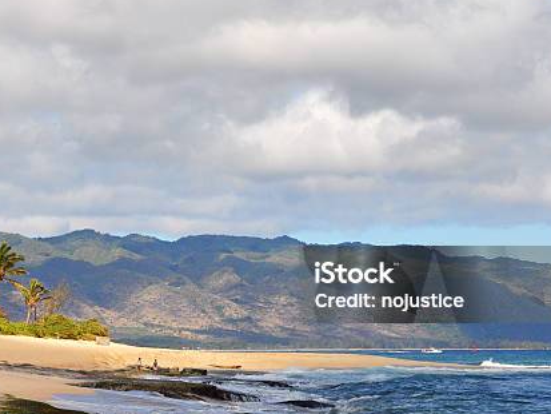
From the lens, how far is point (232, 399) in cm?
5167

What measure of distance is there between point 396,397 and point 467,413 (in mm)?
11084

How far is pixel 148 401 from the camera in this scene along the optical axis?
45738 mm

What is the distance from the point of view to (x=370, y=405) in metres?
54.7

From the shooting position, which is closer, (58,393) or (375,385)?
(58,393)

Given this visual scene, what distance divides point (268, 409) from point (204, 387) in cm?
678

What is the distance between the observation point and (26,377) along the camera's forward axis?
4843 centimetres

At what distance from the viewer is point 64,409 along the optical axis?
108 ft

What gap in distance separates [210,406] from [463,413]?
14601 millimetres

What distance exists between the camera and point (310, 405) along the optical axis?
5060 centimetres

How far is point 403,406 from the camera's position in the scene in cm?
5450

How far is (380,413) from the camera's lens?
49.8 m

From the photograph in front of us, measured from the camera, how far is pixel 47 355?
7091cm

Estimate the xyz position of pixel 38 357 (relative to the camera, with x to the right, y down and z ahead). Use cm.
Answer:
(-1824, 1154, 6865)

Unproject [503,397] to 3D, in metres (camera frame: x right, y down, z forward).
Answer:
(16.26, 13.57, 65.71)

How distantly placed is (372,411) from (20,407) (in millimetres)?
24792

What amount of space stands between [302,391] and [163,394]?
18297 mm

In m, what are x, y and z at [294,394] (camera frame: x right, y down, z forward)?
(1.24, 12.65, 61.29)

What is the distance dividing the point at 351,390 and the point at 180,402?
24695mm
